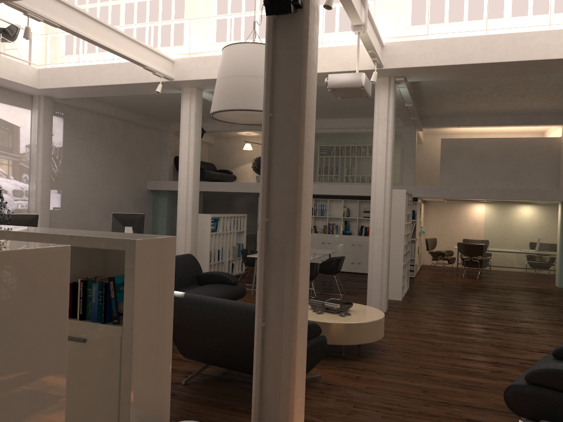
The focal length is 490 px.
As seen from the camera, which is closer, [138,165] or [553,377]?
[553,377]

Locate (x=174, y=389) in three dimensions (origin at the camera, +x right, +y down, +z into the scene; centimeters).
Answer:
(-126, 209, 571)

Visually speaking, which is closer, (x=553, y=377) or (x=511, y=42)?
(x=553, y=377)

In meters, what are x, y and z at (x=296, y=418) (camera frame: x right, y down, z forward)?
(0.14, 1.90, 4.46)

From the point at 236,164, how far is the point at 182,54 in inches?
459

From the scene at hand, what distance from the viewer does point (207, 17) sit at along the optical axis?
1103cm

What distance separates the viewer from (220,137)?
22922 millimetres

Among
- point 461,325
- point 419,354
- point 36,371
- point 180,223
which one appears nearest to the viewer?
point 36,371

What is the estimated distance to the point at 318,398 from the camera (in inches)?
220

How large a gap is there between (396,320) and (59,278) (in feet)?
26.1

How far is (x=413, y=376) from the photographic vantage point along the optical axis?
6472 millimetres

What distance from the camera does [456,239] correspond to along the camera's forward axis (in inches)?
771

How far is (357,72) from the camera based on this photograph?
7572mm

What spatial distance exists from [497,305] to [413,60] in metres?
6.25

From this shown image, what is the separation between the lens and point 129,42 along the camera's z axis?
9736 mm

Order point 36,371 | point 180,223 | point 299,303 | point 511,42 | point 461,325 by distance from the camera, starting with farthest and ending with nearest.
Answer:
point 180,223
point 461,325
point 511,42
point 299,303
point 36,371

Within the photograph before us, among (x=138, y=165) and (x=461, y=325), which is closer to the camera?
(x=461, y=325)

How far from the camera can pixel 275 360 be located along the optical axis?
441 cm

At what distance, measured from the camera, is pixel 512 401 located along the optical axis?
15.2 feet

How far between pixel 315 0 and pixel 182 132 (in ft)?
25.9

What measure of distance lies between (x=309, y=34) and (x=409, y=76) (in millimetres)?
6409

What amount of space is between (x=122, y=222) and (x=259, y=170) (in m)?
6.56

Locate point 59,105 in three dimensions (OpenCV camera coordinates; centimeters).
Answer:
(-660, -313, 1448)
